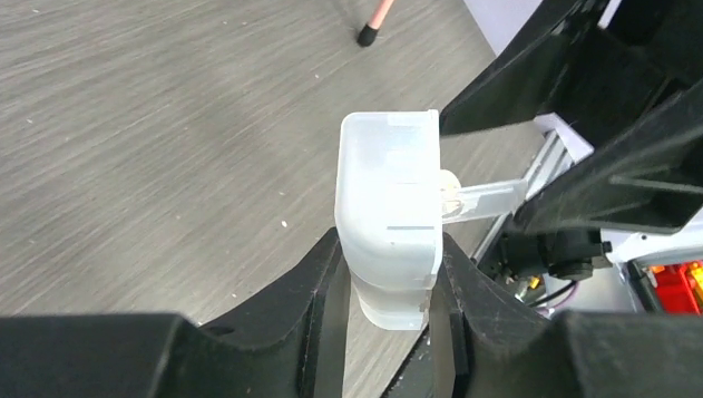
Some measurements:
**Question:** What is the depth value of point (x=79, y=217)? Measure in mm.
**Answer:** 360 mm

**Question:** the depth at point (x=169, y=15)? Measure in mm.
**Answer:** 441 mm

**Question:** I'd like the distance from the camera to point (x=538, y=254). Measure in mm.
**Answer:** 598 mm

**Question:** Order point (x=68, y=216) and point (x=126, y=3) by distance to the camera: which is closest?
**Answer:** point (x=68, y=216)

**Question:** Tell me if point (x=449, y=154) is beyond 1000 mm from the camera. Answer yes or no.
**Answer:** no

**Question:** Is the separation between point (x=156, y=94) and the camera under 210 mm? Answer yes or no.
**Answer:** no

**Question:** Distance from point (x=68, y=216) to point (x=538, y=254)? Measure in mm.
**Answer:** 503 mm

